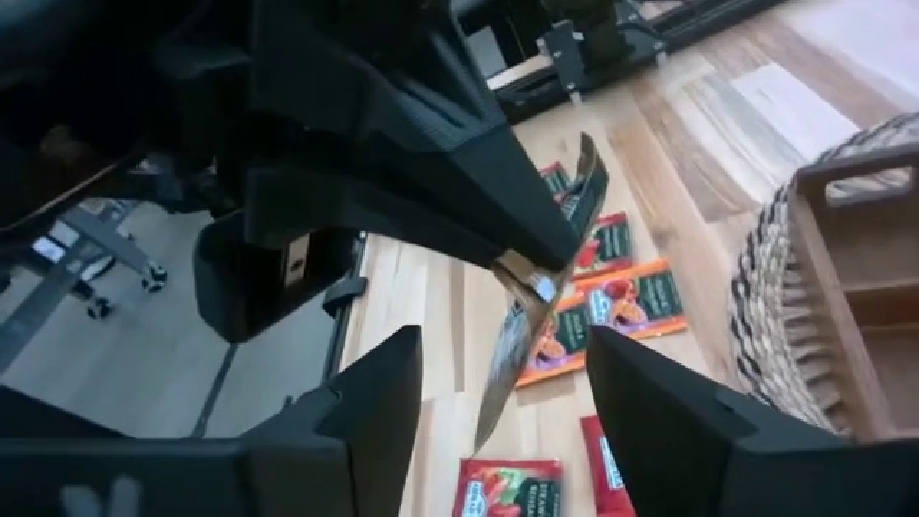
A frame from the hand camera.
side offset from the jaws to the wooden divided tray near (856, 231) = 236 millimeters right
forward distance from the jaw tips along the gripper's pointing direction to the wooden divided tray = 181 millimeters
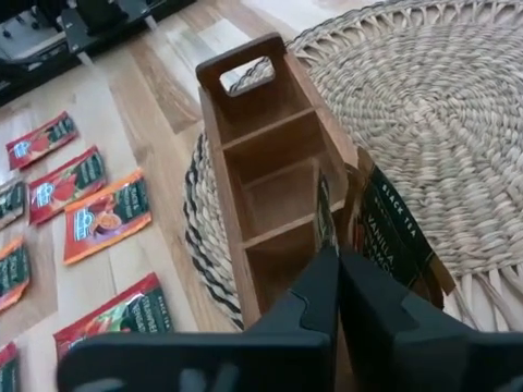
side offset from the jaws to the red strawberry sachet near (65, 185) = 234 millimeters left
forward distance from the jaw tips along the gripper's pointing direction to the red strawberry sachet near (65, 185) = 217 millimeters
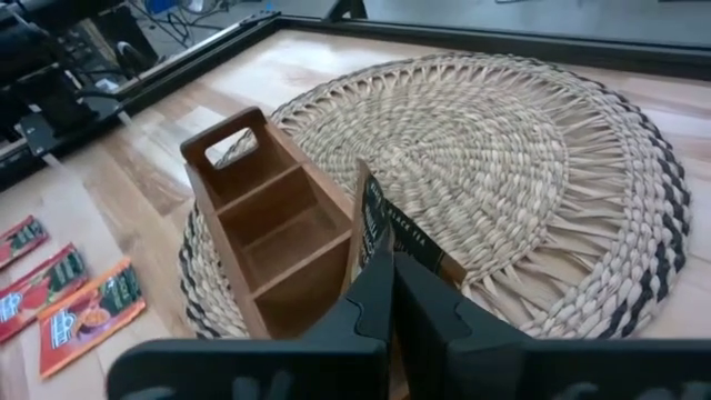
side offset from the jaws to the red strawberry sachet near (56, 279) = 269 millimeters left
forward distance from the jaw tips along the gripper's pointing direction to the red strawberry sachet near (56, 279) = 167 millimeters
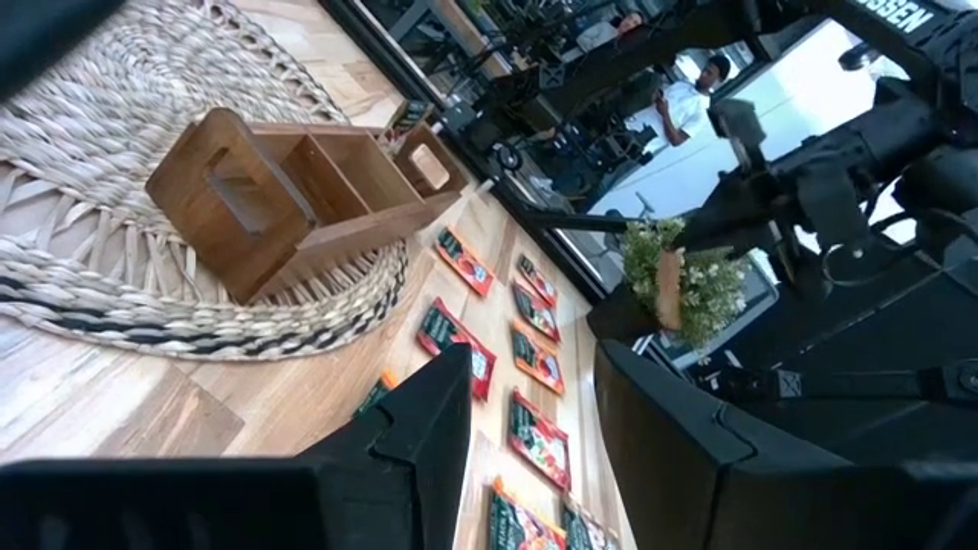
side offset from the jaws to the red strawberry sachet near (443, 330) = 49 millimeters left
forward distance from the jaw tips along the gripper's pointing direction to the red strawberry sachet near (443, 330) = 262 millimeters
